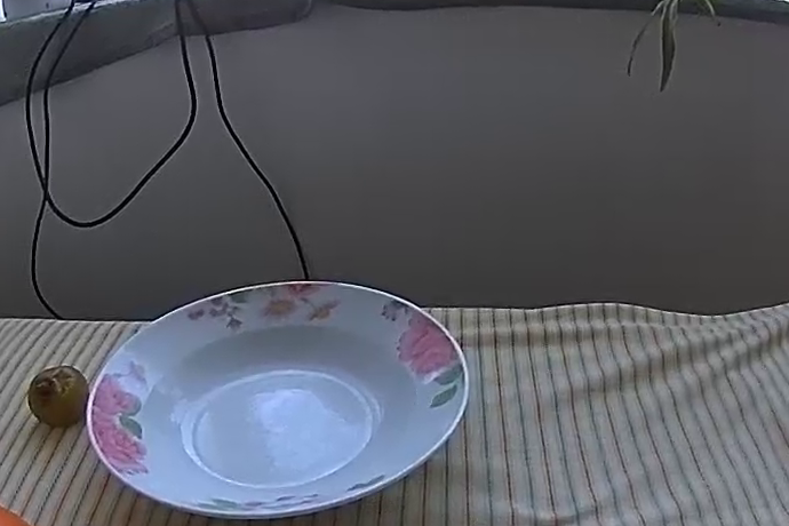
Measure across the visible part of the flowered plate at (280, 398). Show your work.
Real size ≈ 17.4 cm
Edge pixels: (90, 432), (465, 369)
Apparent size = √((465 - 90)² + (432 - 369)²) = 380 px
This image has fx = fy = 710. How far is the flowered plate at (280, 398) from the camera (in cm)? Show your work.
Distance = focal length · real size / apparent size = 710 · 17.4 / 380 = 32.5 cm
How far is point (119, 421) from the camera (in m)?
0.32
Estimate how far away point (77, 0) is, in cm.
55.0
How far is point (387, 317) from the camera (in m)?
0.37
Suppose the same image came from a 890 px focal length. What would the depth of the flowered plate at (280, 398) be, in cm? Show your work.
Distance = focal length · real size / apparent size = 890 · 17.4 / 380 = 40.8 cm
